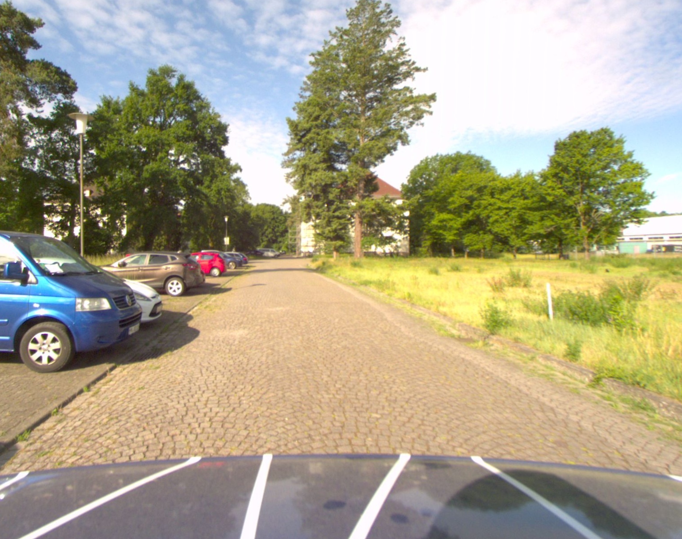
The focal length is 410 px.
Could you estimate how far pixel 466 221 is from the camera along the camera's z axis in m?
52.2

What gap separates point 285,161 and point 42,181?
26858mm

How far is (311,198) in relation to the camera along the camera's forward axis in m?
46.8

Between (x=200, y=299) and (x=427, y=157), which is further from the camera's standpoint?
(x=427, y=157)

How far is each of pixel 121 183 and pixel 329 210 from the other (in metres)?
28.1

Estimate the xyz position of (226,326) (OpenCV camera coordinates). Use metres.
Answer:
(-2.65, 1.30, 9.01)

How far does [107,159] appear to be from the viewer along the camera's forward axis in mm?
39605

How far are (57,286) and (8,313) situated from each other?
2.17 feet

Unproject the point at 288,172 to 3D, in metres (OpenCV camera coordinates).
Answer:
(-6.81, -12.25, 50.62)

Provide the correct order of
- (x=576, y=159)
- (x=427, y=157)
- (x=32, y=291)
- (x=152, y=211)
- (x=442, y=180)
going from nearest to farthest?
(x=32, y=291) < (x=576, y=159) < (x=152, y=211) < (x=442, y=180) < (x=427, y=157)

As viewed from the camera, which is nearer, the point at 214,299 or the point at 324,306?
the point at 324,306

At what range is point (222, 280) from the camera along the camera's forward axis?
22149 mm

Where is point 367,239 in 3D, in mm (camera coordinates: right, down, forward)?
(2564, -3434, 47253)

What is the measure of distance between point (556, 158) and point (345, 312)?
32.9m

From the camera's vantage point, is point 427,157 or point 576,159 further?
point 427,157

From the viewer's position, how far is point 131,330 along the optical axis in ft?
19.0

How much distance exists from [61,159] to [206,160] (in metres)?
18.2

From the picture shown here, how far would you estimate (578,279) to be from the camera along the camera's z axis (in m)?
21.6

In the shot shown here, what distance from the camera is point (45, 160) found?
40.8m

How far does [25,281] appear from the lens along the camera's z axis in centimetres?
472

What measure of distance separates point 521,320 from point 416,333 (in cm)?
211

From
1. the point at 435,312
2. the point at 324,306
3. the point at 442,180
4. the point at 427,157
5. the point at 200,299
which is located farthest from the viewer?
the point at 427,157

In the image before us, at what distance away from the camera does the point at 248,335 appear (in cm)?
798
